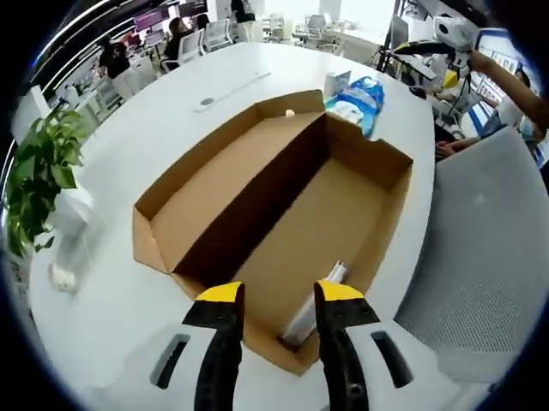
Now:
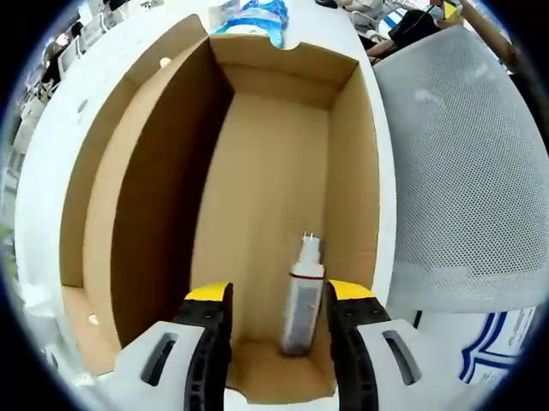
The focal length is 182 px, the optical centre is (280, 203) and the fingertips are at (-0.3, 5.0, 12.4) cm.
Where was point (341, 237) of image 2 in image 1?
[361, 269]
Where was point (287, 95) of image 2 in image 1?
[363, 171]
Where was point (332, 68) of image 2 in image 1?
[395, 162]
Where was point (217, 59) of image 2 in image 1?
[326, 128]
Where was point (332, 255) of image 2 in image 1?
[350, 281]
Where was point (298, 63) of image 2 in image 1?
[374, 152]
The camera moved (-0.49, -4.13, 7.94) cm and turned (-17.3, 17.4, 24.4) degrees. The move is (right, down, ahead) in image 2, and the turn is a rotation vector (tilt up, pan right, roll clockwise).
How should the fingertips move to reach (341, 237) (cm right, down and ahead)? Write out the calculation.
Same point in image 1: (361, 269)
Lens distortion: too large to triangulate
Estimated depth ≈ 13.6 cm
Right of the camera ≈ 4.8 cm
Down from the camera ≈ 2.7 cm
Offset = (right, down, depth) − fingertips = (4.8, 2.7, 13.6) − (-0.3, 5.0, 12.4) = (5.1, -2.3, 1.2) cm
Between the fingers? no
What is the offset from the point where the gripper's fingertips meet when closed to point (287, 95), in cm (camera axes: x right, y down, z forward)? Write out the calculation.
Same point in image 1: (363, 171)
Lens distortion: too large to triangulate
Estimated depth ≈ 19.3 cm
Right of the camera ≈ 0.9 cm
Down from the camera ≈ -13.2 cm
Offset = (right, down, depth) − fingertips = (0.9, -13.2, 19.3) − (-0.3, 5.0, 12.4) = (1.2, -18.2, 6.9) cm
Between the fingers? no
